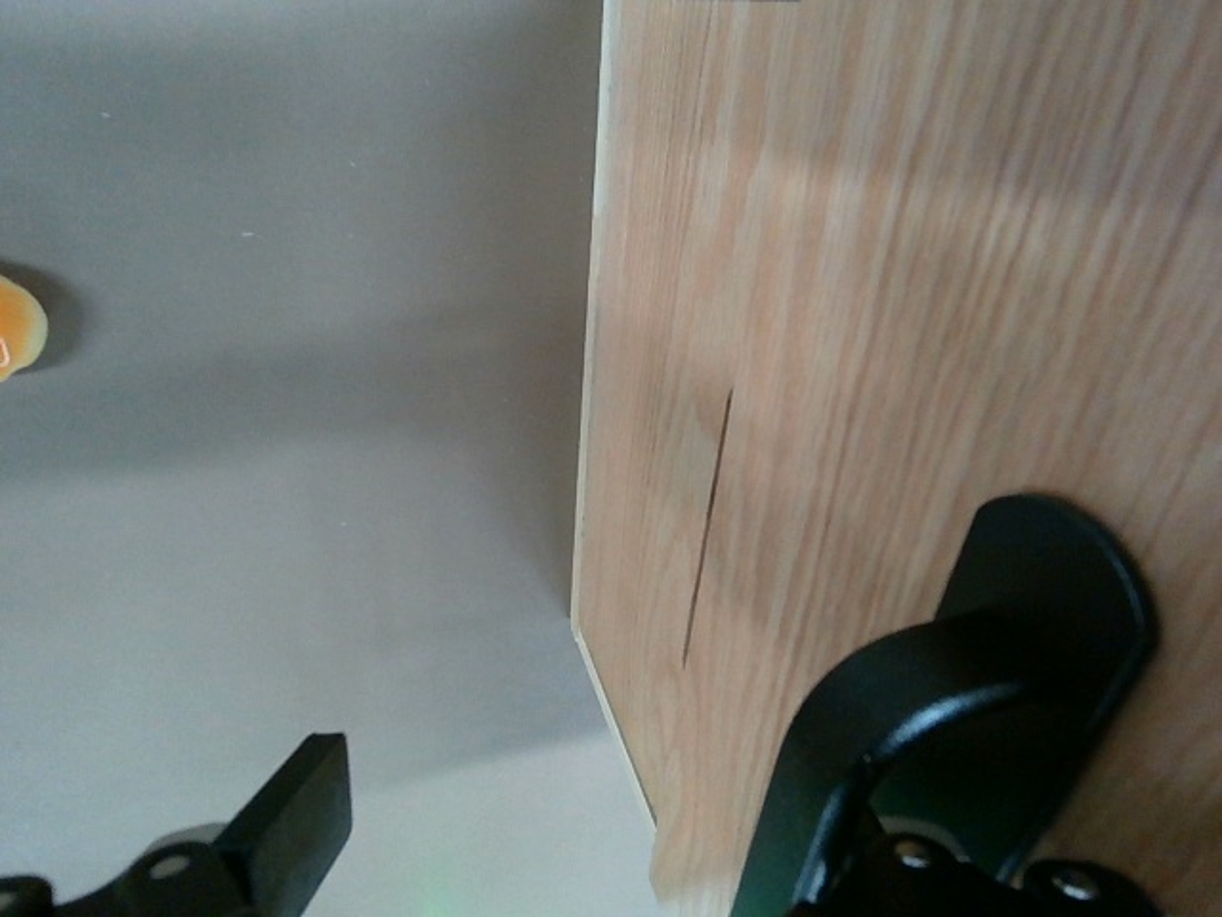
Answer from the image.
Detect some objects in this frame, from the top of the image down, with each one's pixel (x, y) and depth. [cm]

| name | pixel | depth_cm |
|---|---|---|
| light wooden board | [867, 274] | 15.3 |
| orange object | [23, 323] | 25.6 |

